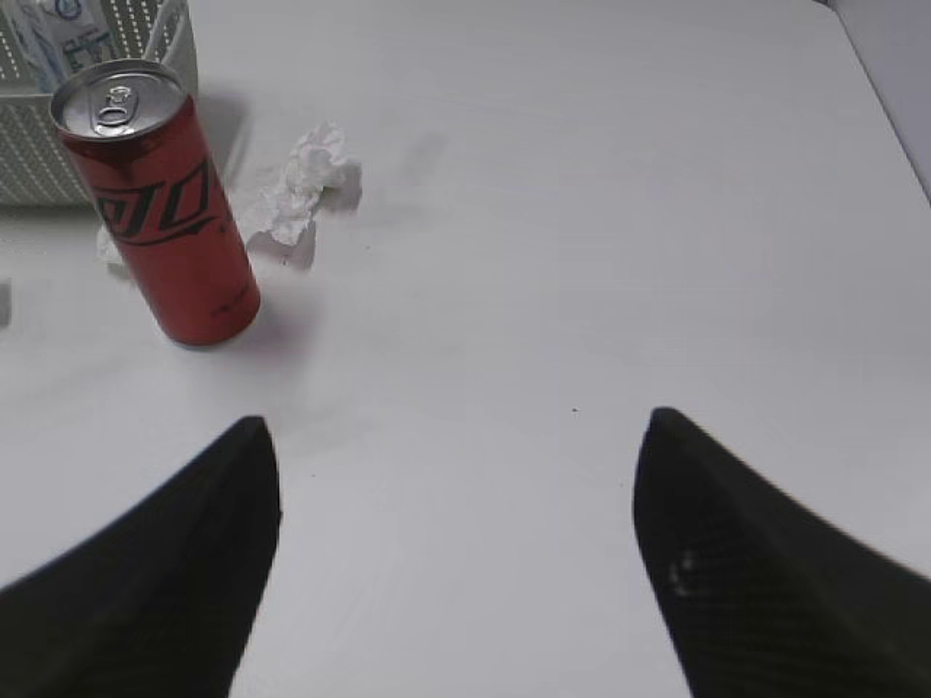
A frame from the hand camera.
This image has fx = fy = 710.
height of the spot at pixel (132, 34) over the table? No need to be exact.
49 mm

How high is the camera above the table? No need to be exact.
315 mm

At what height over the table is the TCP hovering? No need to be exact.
204 mm

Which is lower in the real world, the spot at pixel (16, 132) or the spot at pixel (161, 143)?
The spot at pixel (16, 132)

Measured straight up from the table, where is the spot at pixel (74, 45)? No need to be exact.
75 mm

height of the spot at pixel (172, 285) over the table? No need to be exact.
52 mm

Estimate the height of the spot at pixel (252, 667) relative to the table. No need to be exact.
0 mm

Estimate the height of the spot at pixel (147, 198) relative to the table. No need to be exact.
108 mm

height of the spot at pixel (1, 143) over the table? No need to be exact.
66 mm

